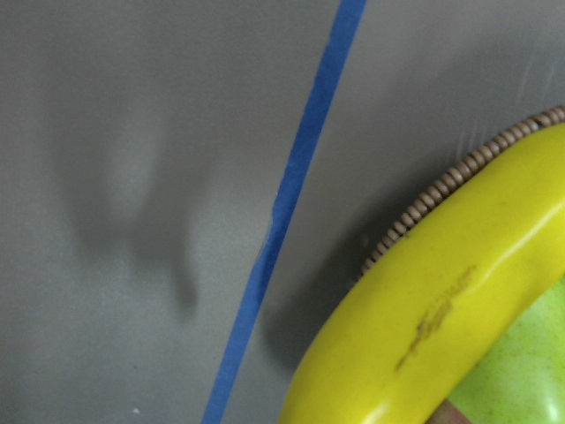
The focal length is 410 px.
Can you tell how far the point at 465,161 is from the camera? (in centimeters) Estimated at 14.6 centimeters.
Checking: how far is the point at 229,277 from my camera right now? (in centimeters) I'd say 18.2 centimeters.
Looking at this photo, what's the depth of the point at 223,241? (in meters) That's 0.174 meters.
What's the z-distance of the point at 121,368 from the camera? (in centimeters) Somewhere near 18.4 centimeters.
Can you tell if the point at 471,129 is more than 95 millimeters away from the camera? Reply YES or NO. YES
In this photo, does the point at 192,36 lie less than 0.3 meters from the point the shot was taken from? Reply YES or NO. YES
